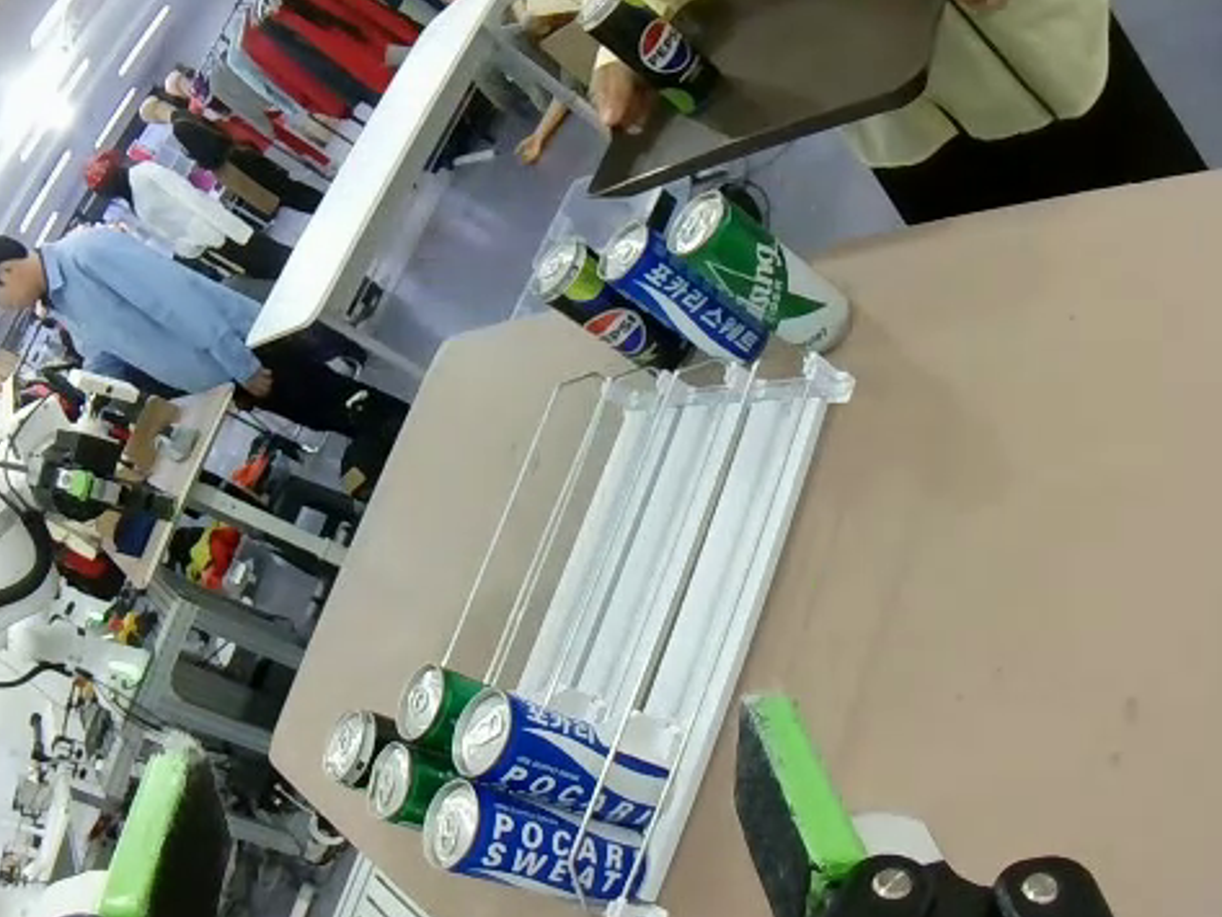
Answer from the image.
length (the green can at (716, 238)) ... 140mm
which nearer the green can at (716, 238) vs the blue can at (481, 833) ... The blue can
